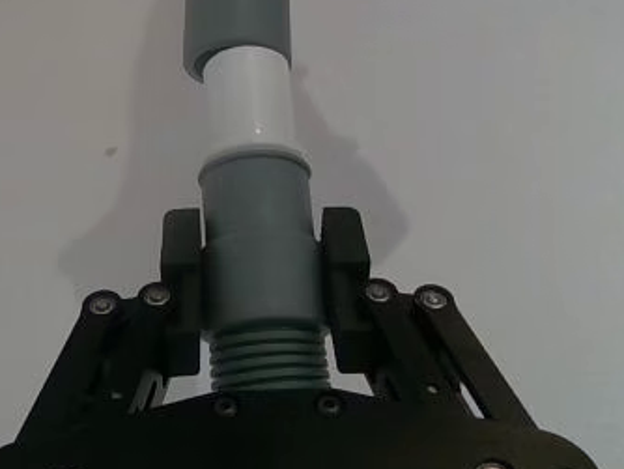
the point at (617, 193) z distance from camera: 0.276 m
the point at (101, 270) z distance from camera: 0.289 m
the point at (329, 88) z distance from camera: 0.319 m
the point at (449, 458) z distance from camera: 0.114 m
the point at (505, 253) z distance from camera: 0.272 m
